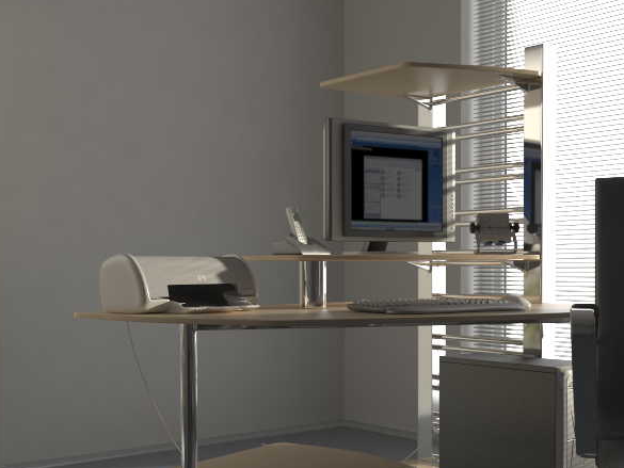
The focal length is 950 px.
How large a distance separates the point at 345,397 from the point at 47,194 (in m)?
1.99

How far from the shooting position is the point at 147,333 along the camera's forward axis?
14.1 ft

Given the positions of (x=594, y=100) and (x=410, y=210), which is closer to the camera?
(x=410, y=210)

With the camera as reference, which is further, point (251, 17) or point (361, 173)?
point (251, 17)

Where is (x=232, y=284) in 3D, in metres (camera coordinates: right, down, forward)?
(-0.24, 0.15, 2.81)

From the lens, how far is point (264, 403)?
471 centimetres

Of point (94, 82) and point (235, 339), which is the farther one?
point (235, 339)

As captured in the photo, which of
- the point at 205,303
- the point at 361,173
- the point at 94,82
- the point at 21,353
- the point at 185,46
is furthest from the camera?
the point at 185,46

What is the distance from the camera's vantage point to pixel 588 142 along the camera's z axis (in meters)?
4.06

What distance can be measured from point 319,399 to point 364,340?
389 millimetres

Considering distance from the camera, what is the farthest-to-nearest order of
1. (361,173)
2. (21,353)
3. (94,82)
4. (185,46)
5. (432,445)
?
(185,46) > (94,82) > (21,353) > (432,445) > (361,173)

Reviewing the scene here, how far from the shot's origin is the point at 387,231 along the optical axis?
3.02 meters

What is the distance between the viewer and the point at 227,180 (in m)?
4.61

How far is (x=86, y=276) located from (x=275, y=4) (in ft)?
5.65

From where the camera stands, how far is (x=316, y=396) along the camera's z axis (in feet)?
16.2

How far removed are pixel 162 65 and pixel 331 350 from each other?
5.64 feet

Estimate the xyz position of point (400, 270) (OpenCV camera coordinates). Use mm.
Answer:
(441, 184, 4777)

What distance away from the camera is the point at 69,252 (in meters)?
4.05

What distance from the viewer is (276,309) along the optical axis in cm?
270

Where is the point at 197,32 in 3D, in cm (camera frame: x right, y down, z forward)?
(-54, -95, 452)

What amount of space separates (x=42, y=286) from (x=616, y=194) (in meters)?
2.61

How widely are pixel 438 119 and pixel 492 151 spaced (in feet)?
3.63

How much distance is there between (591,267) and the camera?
13.2 ft
